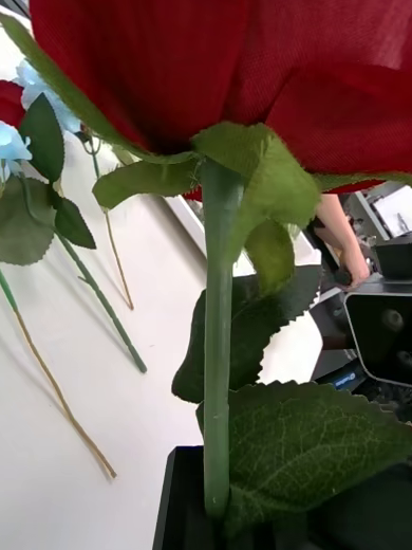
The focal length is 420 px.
1. Give me the direct distance from the spot at pixel (398, 285) to the spot at pixel (38, 81). Give it in millimetres.
367
2. What's the range from the camera to the spot at pixel (119, 249) (millimetres)?
504
3. Less than 700 millimeters between the lens and the spot at pixel (130, 395)? Answer yes or no.
Yes.
4. Work out how far the spot at pixel (398, 285) is from the camera's viewpoint. Give it in millimetres.
159
5. depth of the spot at pixel (7, 159)
Give it in millimetres.
329
